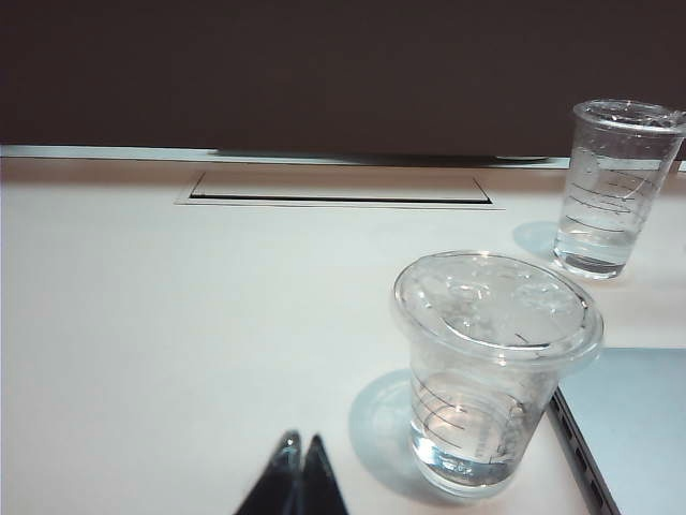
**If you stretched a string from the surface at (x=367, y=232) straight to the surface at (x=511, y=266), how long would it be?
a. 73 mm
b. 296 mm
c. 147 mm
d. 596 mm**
b

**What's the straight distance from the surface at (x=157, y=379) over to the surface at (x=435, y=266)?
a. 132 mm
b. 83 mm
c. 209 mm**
c

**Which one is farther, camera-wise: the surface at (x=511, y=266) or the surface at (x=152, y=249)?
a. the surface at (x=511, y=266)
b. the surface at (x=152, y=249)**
b

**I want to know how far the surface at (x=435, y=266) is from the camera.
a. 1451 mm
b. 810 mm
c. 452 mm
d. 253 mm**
d

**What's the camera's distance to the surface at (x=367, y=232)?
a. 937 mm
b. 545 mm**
b

